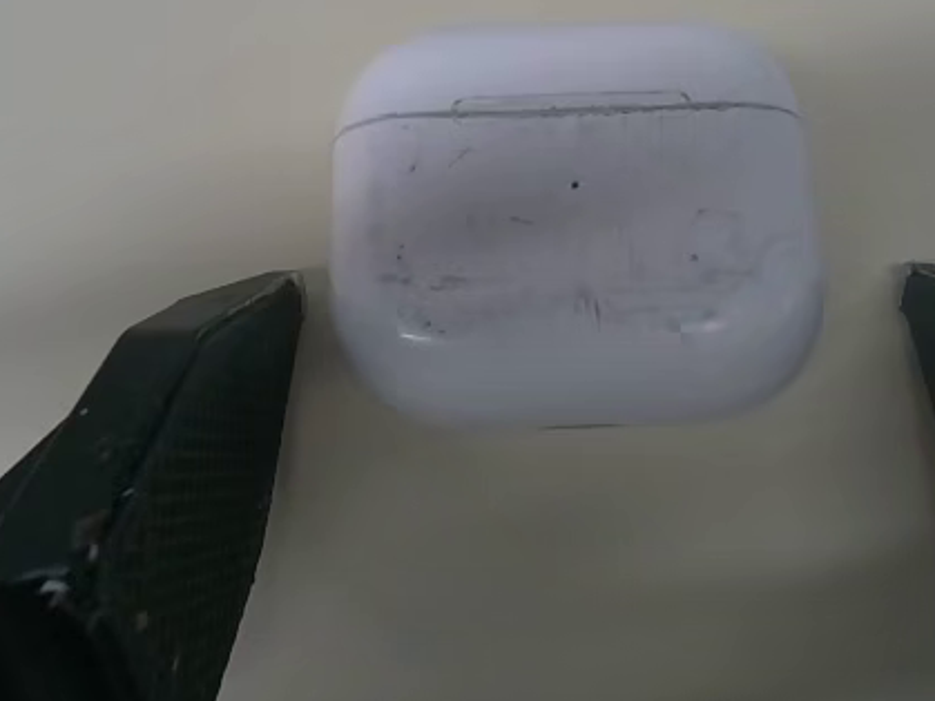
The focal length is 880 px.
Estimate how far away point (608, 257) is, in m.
0.09
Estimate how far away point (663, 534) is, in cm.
9.3
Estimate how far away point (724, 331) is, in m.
0.09
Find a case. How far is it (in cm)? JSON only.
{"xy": [576, 226], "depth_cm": 8.6}
